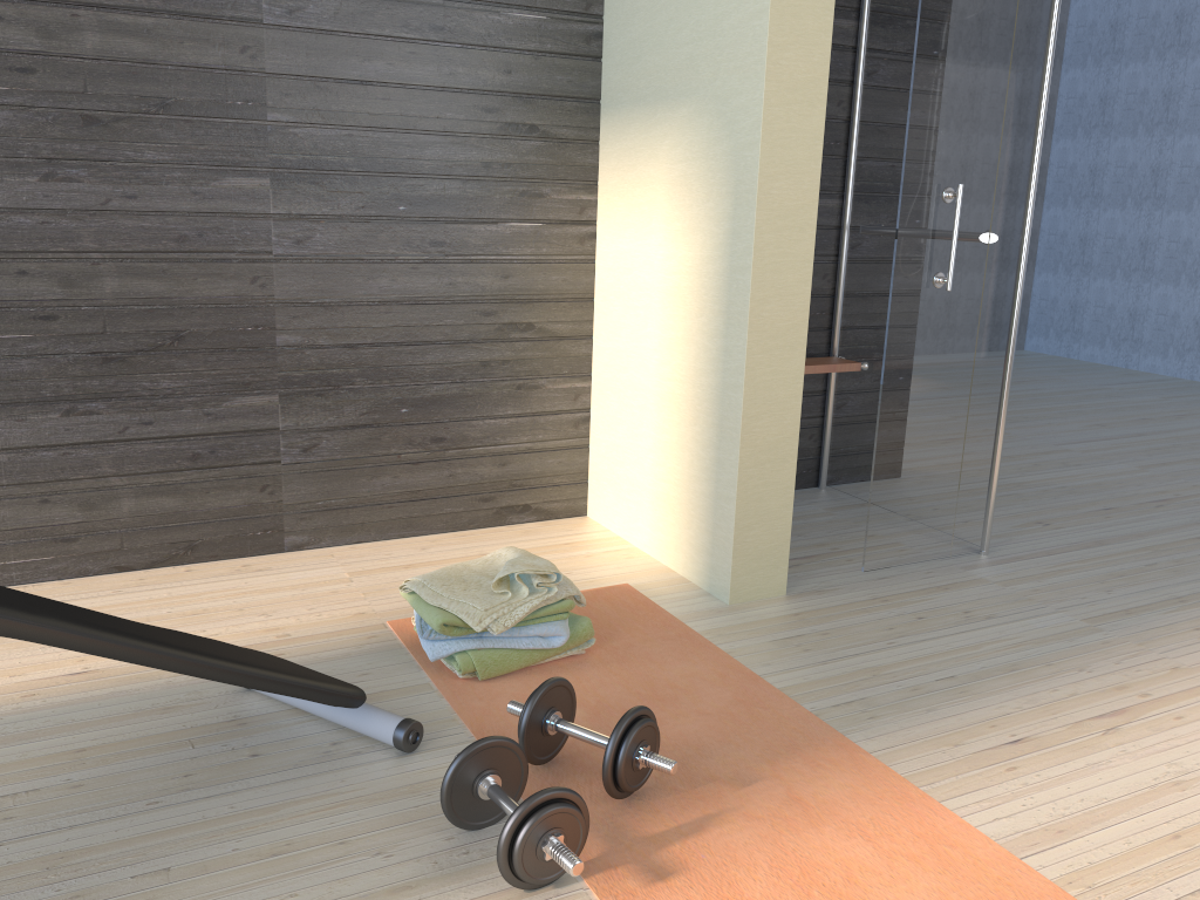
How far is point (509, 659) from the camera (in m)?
2.603
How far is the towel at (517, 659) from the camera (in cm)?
259.9
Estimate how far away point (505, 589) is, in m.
2.522
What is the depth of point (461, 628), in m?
2.563
